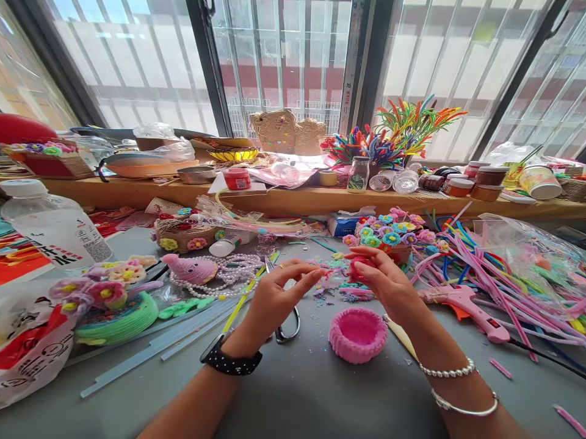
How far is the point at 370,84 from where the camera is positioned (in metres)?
0.807

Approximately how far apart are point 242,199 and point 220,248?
0.691ft

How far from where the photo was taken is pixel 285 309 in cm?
20.5

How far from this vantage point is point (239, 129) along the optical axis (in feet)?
3.571

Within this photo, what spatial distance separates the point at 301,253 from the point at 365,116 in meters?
0.951

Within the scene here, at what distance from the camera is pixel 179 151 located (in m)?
0.681

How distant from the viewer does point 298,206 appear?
562mm

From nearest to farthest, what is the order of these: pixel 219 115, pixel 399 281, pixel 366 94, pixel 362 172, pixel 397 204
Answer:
pixel 399 281, pixel 397 204, pixel 362 172, pixel 366 94, pixel 219 115

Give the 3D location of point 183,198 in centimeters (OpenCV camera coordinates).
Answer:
(-31.0, -8.0, 62.5)

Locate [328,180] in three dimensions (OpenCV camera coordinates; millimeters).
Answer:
(112, -162, 585)

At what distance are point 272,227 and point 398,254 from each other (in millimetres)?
303

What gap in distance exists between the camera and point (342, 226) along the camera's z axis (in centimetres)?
51.2

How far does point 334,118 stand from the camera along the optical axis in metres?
0.954

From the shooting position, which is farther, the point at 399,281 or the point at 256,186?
the point at 256,186

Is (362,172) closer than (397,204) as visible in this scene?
No

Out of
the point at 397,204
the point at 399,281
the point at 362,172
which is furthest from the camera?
the point at 362,172

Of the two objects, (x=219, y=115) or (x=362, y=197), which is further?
(x=219, y=115)

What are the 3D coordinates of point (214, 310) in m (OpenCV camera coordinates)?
(-0.118, 0.188, 0.330)

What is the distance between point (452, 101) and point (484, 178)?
83.8cm

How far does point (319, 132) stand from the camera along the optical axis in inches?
38.92

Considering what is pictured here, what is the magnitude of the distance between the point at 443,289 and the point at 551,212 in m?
0.515

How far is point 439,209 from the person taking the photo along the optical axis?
48.5 cm

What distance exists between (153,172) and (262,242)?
0.421 meters
